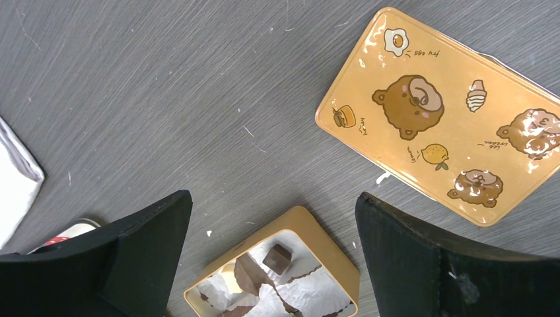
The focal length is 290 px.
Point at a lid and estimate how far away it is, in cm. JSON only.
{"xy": [420, 107], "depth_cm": 24.2}
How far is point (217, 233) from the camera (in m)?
0.37
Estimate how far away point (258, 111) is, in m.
0.30
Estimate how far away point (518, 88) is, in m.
0.22
